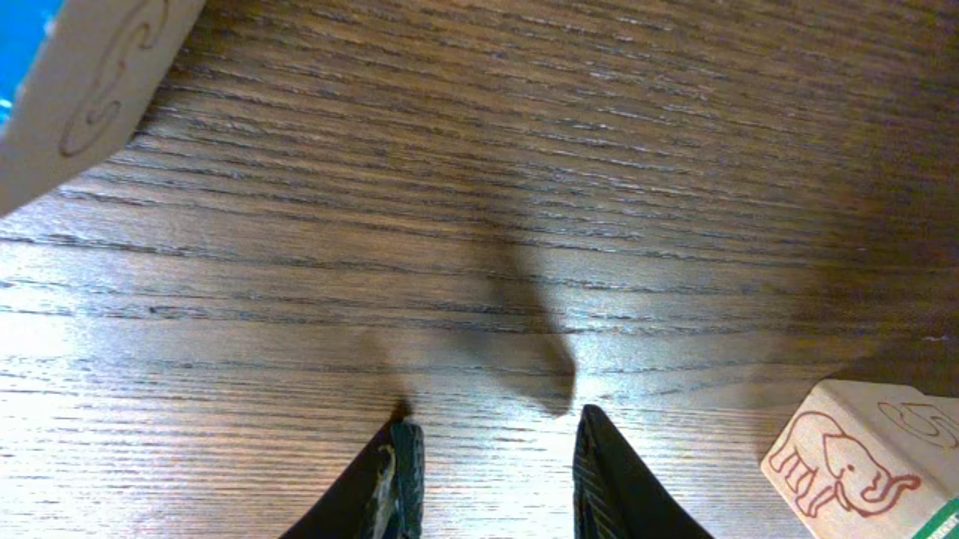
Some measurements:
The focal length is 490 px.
* **the elephant-printed wooden cube at (x=860, y=461) separation from fingertips:** 80 millimeters
* **remaining TCP advance to the elephant drawing at (x=830, y=470):** 5 millimeters
* **the elephant drawing at (x=830, y=470) offset from gripper (L/R):** Right: 78 millimeters
